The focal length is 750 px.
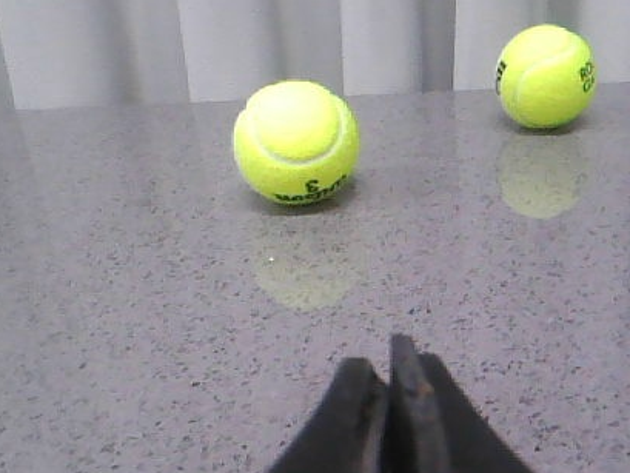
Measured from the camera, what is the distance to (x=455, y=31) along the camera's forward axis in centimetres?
61.9

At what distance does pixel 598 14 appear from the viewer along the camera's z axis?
60.3cm

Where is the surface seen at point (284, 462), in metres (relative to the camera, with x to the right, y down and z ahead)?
(-0.003, 0.026, 0.087)

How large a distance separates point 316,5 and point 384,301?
387mm

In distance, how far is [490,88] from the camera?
2.074ft

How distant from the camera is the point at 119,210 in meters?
0.447

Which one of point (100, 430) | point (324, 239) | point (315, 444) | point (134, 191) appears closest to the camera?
point (315, 444)

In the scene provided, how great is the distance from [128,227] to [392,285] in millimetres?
165

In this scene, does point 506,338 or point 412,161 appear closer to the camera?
point 506,338

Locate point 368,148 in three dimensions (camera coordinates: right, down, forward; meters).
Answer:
(0.036, -0.059, 0.509)

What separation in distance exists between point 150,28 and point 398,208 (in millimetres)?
352

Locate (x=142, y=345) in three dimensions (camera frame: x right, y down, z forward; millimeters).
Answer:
(-67, 43, 305)

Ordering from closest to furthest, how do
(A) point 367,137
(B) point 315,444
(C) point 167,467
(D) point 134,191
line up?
(B) point 315,444 < (C) point 167,467 < (D) point 134,191 < (A) point 367,137

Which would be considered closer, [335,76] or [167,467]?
[167,467]

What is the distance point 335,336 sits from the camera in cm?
29.5

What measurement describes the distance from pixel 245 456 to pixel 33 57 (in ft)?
1.746

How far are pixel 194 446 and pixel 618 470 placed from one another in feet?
0.423

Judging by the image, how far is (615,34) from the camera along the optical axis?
603 mm

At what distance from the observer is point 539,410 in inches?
9.42

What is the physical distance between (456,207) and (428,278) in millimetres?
84

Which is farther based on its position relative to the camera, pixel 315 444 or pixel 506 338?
pixel 506 338

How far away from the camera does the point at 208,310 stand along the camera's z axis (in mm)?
326

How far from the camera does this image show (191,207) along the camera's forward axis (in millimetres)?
441
